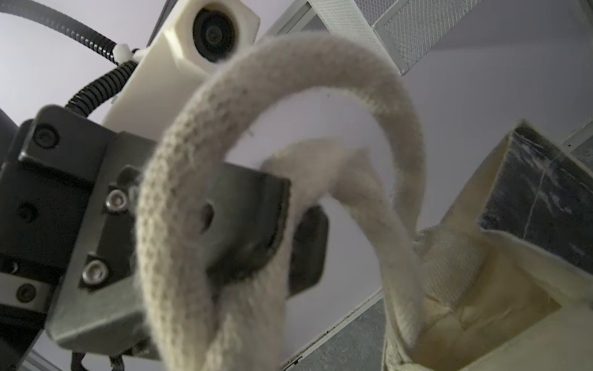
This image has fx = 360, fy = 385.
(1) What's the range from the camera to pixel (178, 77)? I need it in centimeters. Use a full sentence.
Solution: Pixel (178, 77) has a depth from the camera of 14.7 cm.
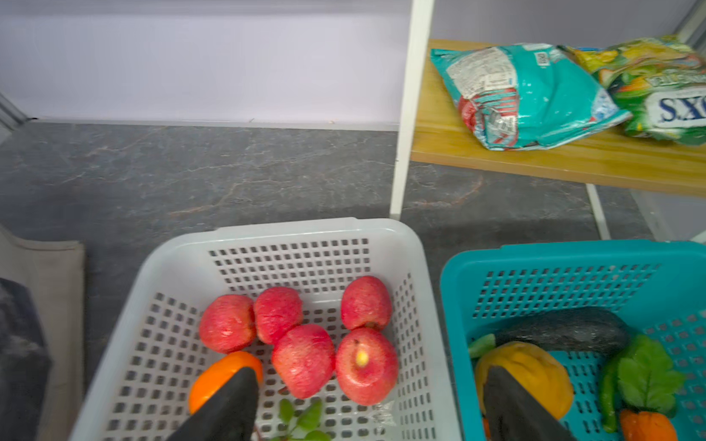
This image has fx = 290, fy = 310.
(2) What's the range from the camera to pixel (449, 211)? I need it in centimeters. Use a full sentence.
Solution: Pixel (449, 211) has a depth from the camera of 41.5 cm.
